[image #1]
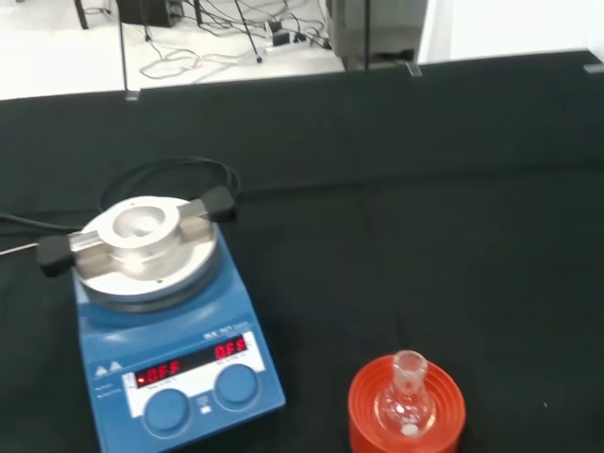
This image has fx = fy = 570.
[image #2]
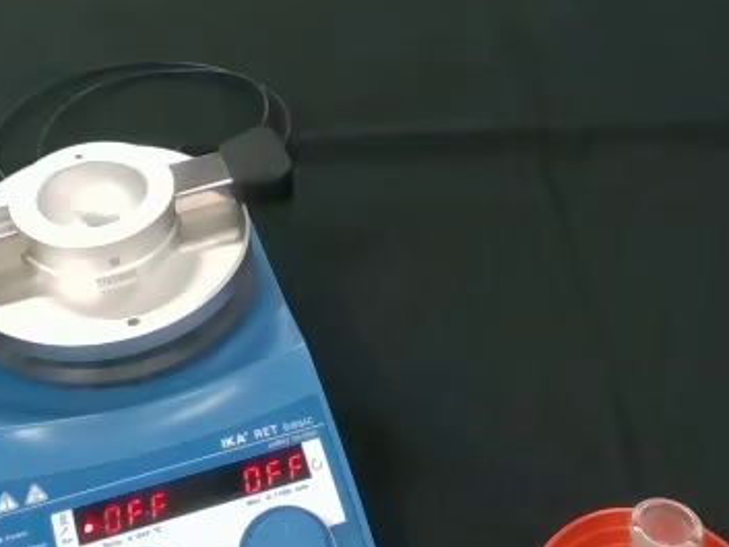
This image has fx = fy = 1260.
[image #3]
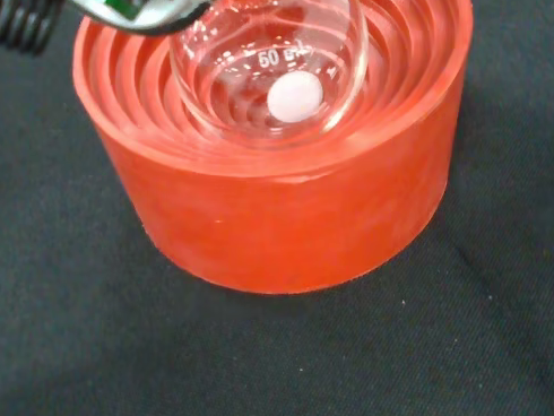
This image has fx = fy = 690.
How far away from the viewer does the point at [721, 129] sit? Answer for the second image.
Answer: About 81.1cm from the camera.
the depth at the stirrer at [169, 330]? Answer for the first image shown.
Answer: It's about 54.2cm away.
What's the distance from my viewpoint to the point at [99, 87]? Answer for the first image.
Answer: About 253.1cm.
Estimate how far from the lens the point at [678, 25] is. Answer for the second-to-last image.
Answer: Depth: 90.0cm.
